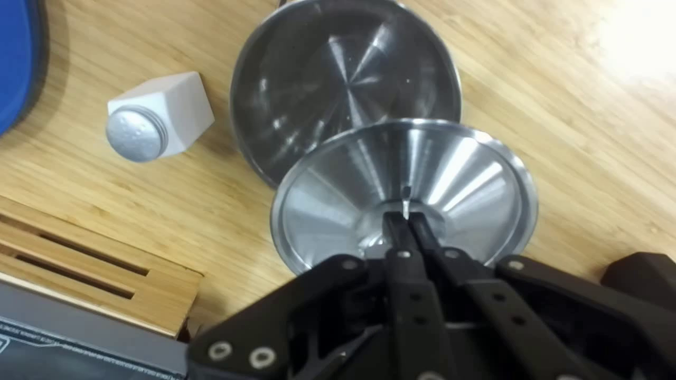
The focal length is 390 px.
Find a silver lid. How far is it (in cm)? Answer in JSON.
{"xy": [328, 206], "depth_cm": 17.5}
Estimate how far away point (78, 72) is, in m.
0.263
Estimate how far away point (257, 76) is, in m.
0.209
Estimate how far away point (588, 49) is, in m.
0.226
